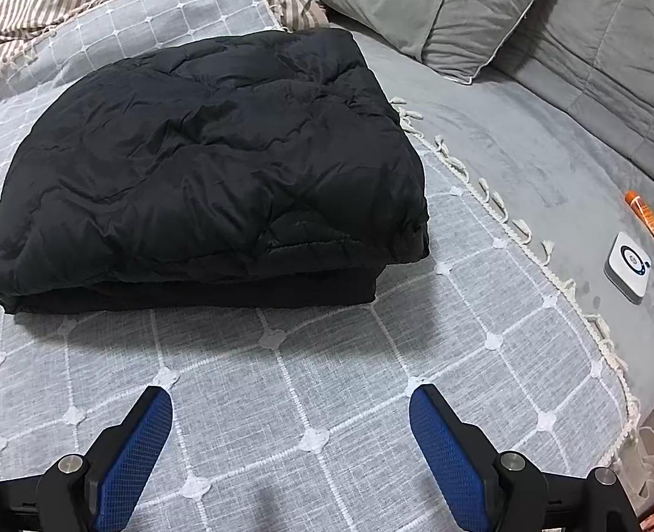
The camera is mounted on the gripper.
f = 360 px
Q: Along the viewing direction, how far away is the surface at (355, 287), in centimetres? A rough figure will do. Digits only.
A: 23
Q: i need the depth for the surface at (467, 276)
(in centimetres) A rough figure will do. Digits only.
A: 27
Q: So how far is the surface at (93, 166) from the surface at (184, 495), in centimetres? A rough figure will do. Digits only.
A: 19
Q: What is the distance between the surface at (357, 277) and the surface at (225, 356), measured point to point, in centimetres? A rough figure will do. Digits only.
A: 10
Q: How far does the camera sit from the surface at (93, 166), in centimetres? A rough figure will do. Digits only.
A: 17
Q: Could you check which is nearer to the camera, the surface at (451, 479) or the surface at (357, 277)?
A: surface at (451, 479)
